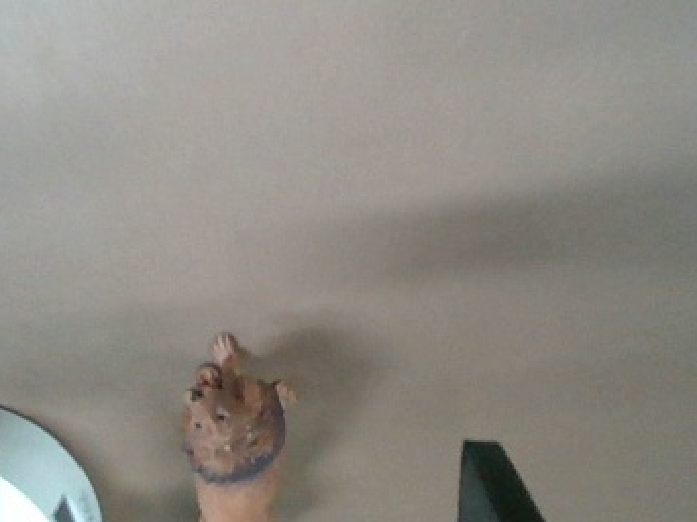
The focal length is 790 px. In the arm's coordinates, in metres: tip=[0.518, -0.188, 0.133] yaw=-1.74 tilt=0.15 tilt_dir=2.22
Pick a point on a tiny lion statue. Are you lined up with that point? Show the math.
Tiny lion statue: at (233, 412)
Where the gripper would land: (288, 277)
Offset right in the picture: about -0.011 m
Offset up in the picture: about -0.023 m
Picture right, in the arm's axes = (cos(yaw), sin(yaw)) = (cos(-1.74), sin(-1.74)) = (-0.168, -0.986)
Picture up, in the arm's axes = (-sin(yaw), cos(yaw)) = (0.986, -0.168)
Move = offset right * picture right + offset up * picture up = -0.011 * (-0.168, -0.986) + (-0.023) * (0.986, -0.168) = (-0.021, 0.015) m
New position = tip + move = (0.518, -0.188) + (-0.021, 0.015) = (0.497, -0.173) m
Distance to move = sqrt((-0.021)^2 + 0.015^2) = 0.026 m
Lined up (within 0.02 m)? 0.026 >= 0.02, so no
